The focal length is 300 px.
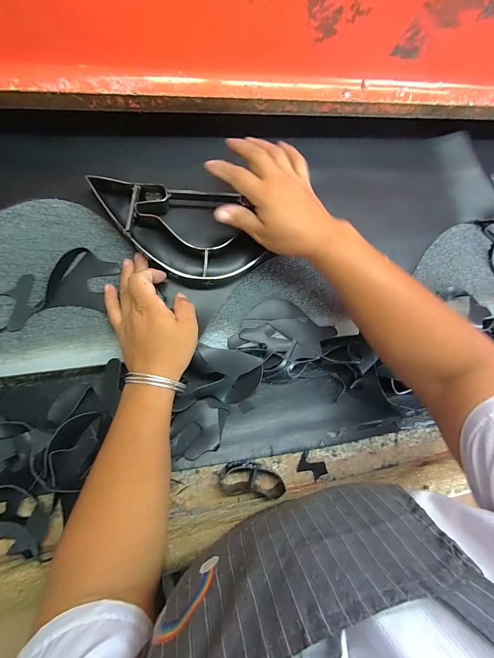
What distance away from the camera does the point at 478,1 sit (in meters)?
0.30

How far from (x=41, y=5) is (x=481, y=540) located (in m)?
0.54

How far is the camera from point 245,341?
387 millimetres

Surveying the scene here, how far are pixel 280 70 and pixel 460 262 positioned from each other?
1.191 ft

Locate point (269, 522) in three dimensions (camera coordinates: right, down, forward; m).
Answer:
(0.019, 0.160, 0.250)

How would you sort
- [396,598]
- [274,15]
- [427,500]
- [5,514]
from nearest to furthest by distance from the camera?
1. [396,598]
2. [427,500]
3. [274,15]
4. [5,514]

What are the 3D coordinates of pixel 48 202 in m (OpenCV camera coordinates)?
(-0.240, -0.154, 0.367)

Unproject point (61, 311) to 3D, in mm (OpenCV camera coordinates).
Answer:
(-219, -21, 359)

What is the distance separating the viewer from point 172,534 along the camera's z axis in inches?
13.45

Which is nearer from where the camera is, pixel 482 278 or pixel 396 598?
pixel 396 598

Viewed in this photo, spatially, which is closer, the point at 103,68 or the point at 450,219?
the point at 103,68

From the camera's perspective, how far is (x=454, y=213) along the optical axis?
458 millimetres

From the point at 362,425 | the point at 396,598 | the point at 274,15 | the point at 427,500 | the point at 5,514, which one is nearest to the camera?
the point at 396,598

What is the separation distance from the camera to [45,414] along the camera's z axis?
369 mm

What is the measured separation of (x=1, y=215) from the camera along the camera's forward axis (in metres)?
0.36

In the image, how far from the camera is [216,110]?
14.19 inches

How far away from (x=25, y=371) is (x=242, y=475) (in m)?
0.29

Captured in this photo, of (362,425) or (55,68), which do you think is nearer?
(55,68)

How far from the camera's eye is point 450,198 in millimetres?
455

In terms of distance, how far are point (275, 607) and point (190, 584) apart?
0.08m

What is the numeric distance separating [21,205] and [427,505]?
519 millimetres

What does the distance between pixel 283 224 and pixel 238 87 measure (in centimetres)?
17.9

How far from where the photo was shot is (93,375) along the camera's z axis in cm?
38.0
